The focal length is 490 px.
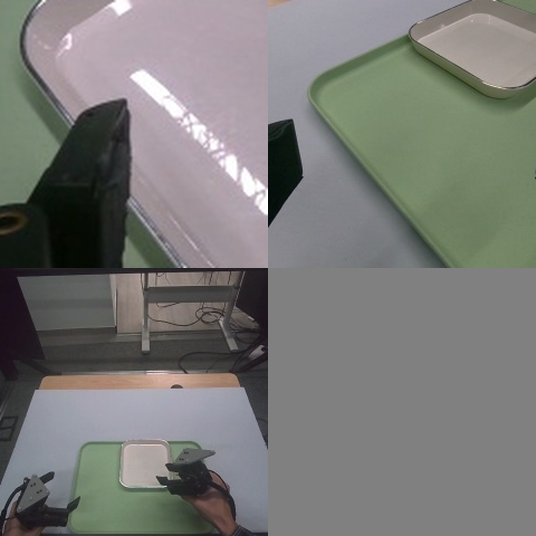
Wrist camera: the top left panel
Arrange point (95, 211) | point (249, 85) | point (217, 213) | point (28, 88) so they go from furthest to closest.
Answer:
point (28, 88) → point (249, 85) → point (217, 213) → point (95, 211)

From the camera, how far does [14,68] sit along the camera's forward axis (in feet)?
0.707

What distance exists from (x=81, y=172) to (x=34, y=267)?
1.7 cm

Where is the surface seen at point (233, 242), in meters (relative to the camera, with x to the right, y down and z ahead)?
(0.033, 0.036, 0.161)

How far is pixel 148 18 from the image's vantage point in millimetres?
213

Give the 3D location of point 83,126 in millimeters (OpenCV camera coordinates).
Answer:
(-9, -2, 92)

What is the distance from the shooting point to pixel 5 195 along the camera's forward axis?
18.7cm

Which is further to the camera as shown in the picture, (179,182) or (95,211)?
(179,182)

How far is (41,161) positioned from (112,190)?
114 mm

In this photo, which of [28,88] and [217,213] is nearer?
[217,213]

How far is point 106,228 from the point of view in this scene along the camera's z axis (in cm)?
7.7

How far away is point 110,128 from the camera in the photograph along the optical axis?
9.0 cm

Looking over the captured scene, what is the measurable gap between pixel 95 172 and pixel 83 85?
0.130m

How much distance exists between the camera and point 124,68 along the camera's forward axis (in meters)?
0.203

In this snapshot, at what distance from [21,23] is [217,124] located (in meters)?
0.105

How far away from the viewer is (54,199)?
0.074 metres

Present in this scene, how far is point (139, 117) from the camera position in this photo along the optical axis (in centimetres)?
19.1

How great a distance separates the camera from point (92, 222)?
0.243 ft

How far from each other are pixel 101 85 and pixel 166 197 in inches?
2.21

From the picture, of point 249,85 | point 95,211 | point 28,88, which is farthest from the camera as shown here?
point 28,88

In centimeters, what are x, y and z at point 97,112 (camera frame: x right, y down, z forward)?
(-0.7, -0.4, 9.8)

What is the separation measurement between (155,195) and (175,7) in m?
0.087
